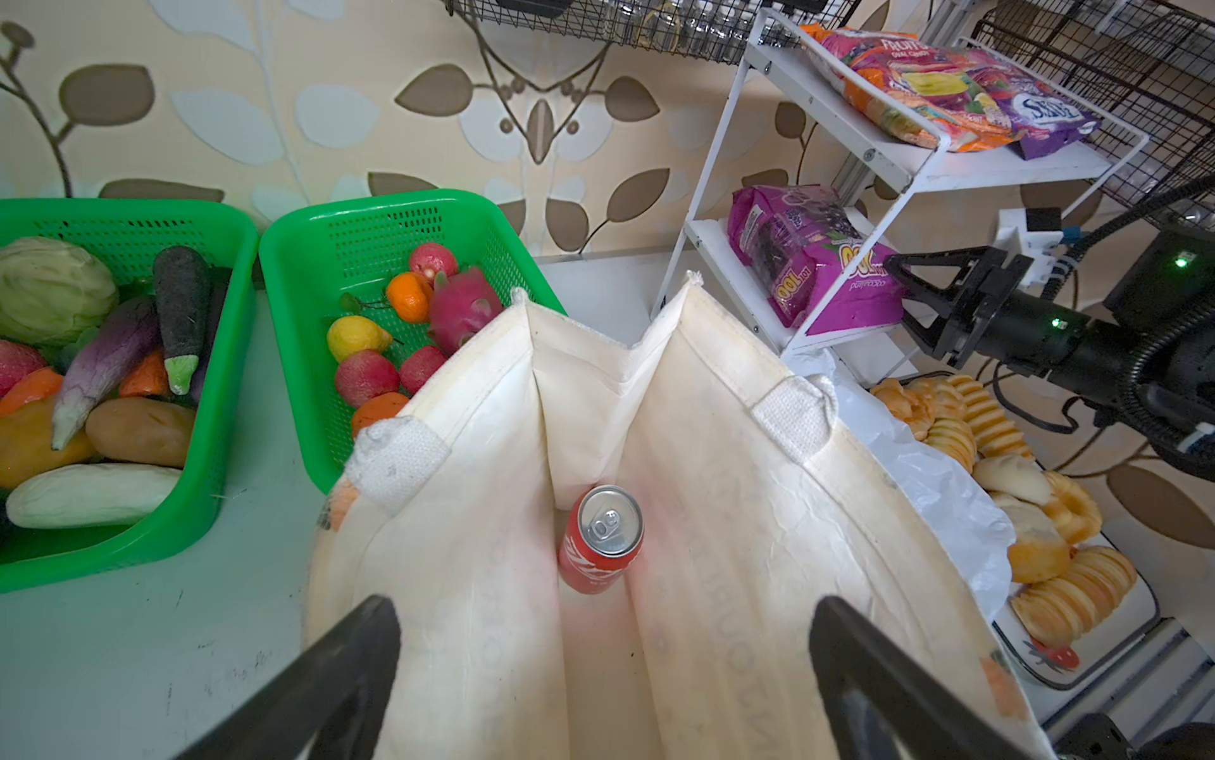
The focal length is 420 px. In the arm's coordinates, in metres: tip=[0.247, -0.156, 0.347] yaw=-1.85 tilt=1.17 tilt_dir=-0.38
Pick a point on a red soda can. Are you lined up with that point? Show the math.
Red soda can: at (605, 526)
Where the gripper would land if lowered straight down: (521, 715)
Offset right in the image ≈ 0.050 m
Offset up in the image ≈ 0.109 m
Image right, in the arm's axes = (cos(yaw), sin(yaw)) = (cos(-1.85), sin(-1.85)) = (-0.276, -0.961)
Image up, in the arm's axes = (-sin(yaw), cos(yaw)) = (0.961, -0.276)
Move = offset right × image right + offset up × image up = 0.050 × (-0.276, -0.961) + 0.109 × (0.961, -0.276) = (0.091, -0.078) m
Target = tip + move = (0.247, -0.156) + (0.091, -0.078) = (0.338, -0.234) m
Distance to move = √(0.091² + (-0.078)²) = 0.120 m
Lined up (within 0.02 m)? 0.120 ≥ 0.02, so no
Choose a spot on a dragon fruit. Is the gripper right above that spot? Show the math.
Dragon fruit: at (466, 304)
Where the gripper would land if lowered straight down: (521, 715)
Offset right in the image ≈ -0.100 m
Offset up in the image ≈ 0.333 m
Image right, in the arm's axes = (cos(yaw), sin(yaw)) = (cos(-1.85), sin(-1.85)) = (-0.276, -0.961)
Image up, in the arm's axes = (-sin(yaw), cos(yaw)) = (0.961, -0.276)
Move = offset right × image right + offset up × image up = -0.100 × (-0.276, -0.961) + 0.333 × (0.961, -0.276) = (0.348, 0.004) m
Target = tip + move = (0.247, -0.156) + (0.348, 0.004) = (0.595, -0.152) m
Distance to move = √(0.348² + 0.004²) = 0.348 m
Lined up (within 0.02 m)? 0.348 ≥ 0.02, so no
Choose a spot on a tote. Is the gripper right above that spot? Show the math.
Tote: at (668, 666)
Where the gripper would land if lowered straight down: (521, 715)
Offset right in the image ≈ 0.120 m
Offset up in the image ≈ 0.032 m
Image right, in the arm's axes = (cos(yaw), sin(yaw)) = (cos(-1.85), sin(-1.85)) = (-0.276, -0.961)
Image up, in the arm's axes = (-sin(yaw), cos(yaw)) = (0.961, -0.276)
Move = offset right × image right + offset up × image up = 0.120 × (-0.276, -0.961) + 0.032 × (0.961, -0.276) = (-0.002, -0.124) m
Target = tip + move = (0.247, -0.156) + (-0.002, -0.124) = (0.245, -0.280) m
Distance to move = √((-0.002)² + (-0.124)²) = 0.124 m
Lined up (within 0.02 m)? 0.124 ≥ 0.02, so no
